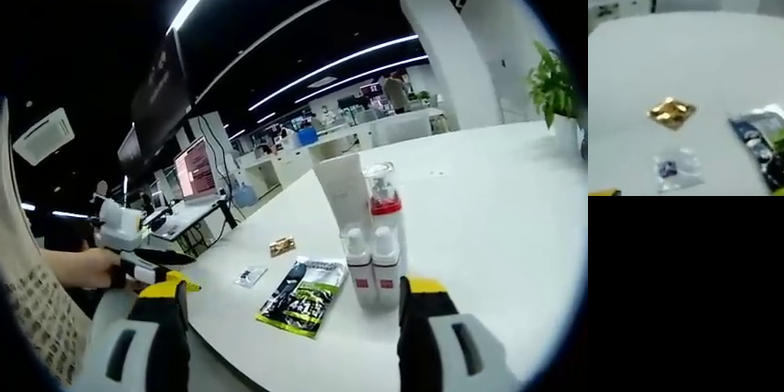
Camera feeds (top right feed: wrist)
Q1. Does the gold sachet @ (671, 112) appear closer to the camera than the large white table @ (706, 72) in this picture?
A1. yes

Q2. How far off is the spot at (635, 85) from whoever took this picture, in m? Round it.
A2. The camera is 0.39 m from the spot at (635, 85).

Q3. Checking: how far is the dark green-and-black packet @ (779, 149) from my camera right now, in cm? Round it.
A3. I'd say 24 cm.

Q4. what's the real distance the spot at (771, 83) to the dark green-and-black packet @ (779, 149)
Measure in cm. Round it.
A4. It comes to 20 cm.

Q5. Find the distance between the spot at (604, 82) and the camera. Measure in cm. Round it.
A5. I'd estimate 41 cm.

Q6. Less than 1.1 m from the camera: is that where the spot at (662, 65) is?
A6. yes

